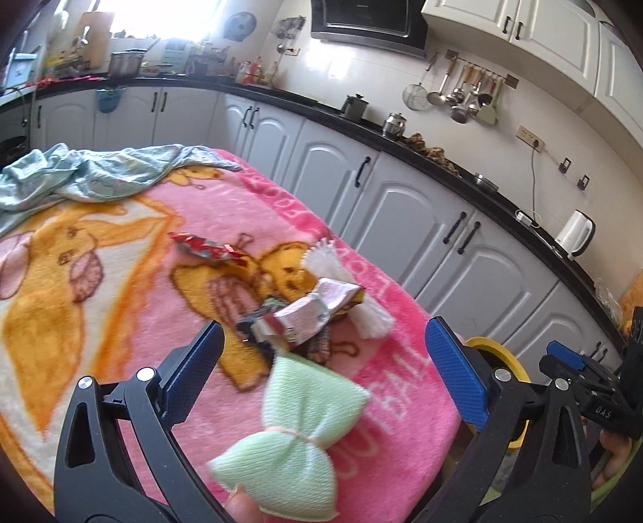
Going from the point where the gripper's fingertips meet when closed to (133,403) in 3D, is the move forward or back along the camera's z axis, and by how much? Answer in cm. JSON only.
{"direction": "back", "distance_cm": 8.2}

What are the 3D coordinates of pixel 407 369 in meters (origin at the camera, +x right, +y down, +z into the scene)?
(0.102, 0.134, 0.259)

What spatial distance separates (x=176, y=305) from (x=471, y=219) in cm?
81.1

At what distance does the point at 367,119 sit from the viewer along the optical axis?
135.0 cm

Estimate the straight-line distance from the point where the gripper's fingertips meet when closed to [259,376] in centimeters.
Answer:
11.0

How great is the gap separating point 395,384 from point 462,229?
0.659 metres

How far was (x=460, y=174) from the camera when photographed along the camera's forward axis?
1.053 m

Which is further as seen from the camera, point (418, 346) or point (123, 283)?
point (418, 346)

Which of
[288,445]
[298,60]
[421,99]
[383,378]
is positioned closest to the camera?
[288,445]

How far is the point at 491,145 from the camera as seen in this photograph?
0.966 meters

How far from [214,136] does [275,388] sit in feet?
5.623

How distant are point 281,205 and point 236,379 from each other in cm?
35.3

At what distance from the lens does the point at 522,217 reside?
79.0 cm

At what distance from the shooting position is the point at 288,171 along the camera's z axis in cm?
112.2

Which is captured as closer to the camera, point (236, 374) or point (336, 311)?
point (236, 374)

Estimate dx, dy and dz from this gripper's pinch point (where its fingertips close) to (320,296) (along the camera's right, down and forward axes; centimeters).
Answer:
(-0.1, 0.8, 12.9)

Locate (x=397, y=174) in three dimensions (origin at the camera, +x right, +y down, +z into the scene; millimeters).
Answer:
(269, -288, 815)

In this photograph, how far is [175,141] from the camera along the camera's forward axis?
1.285 metres

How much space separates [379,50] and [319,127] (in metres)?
0.873

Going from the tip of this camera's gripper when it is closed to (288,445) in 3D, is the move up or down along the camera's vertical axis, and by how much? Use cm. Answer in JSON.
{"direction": "down", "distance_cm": 8.8}

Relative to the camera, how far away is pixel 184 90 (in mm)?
1104

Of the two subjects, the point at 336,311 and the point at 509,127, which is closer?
the point at 336,311

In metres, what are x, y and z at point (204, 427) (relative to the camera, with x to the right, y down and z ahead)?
(-0.088, 0.129, 0.138)

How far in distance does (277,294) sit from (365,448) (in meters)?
0.193

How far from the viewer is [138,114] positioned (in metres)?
0.965

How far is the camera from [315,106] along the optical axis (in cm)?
131.7

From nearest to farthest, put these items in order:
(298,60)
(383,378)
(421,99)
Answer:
1. (383,378)
2. (421,99)
3. (298,60)
